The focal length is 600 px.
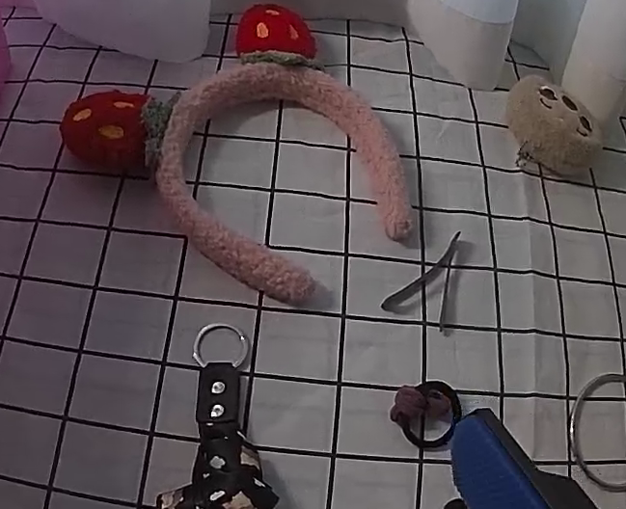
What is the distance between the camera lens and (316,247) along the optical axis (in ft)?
1.142

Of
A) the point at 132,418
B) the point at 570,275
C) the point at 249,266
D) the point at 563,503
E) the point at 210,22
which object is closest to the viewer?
the point at 563,503

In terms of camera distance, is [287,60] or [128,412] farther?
[287,60]

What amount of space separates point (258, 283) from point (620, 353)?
0.773 feet

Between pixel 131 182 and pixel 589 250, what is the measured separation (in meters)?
0.306

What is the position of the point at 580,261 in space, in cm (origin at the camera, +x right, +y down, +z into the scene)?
(18.0, 0.5, 36.7)

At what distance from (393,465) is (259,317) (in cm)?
10.8

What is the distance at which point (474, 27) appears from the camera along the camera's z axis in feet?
1.228

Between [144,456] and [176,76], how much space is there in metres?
0.261

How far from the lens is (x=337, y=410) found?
0.997ft

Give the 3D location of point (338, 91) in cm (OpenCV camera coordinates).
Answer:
(1.8, -10.5, 37.3)

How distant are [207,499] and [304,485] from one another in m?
0.059

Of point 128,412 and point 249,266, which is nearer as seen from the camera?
point 128,412

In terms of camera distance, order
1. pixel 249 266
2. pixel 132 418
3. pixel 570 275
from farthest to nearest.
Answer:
pixel 570 275 > pixel 249 266 > pixel 132 418

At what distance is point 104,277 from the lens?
1.057ft

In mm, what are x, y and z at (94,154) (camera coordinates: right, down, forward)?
(-129, -60, 330)

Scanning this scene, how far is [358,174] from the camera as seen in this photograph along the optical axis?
0.377 m

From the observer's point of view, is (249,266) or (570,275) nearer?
(249,266)

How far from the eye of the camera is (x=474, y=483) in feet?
0.342

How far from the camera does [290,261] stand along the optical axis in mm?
319

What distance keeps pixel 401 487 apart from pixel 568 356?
0.132 metres

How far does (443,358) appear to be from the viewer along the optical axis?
325 millimetres

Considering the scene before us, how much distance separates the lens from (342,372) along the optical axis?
1.033ft
